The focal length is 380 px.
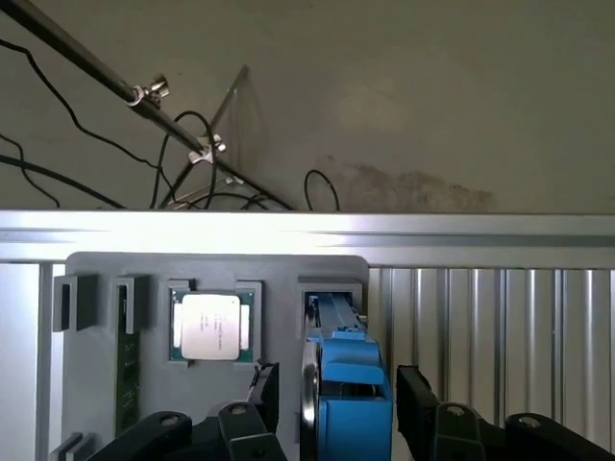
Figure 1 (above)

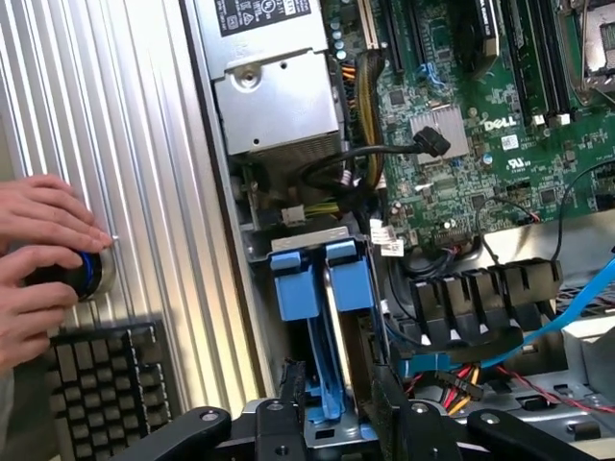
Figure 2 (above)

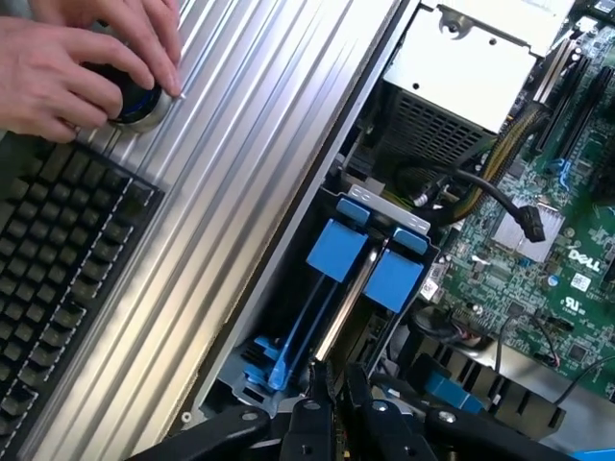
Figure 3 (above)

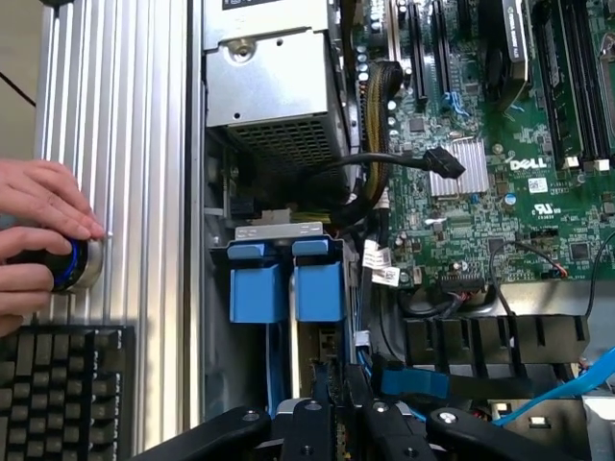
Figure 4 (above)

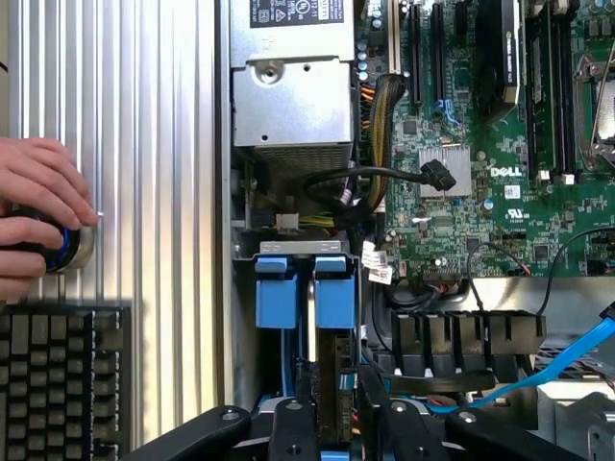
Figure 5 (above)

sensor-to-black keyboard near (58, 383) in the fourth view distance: 33cm
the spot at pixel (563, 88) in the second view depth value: 32cm
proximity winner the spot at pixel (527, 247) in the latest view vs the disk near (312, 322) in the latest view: the disk near (312, 322) in the latest view
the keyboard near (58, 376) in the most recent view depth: 34cm
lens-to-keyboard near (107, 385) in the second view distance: 37cm
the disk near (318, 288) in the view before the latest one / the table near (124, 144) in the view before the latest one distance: 32cm
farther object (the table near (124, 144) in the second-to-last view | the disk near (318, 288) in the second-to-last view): the table
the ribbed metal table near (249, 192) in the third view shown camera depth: 36cm
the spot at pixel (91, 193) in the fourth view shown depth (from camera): 40cm
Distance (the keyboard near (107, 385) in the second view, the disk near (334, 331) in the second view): 27cm
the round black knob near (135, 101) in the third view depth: 34cm
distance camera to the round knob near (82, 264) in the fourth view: 36cm
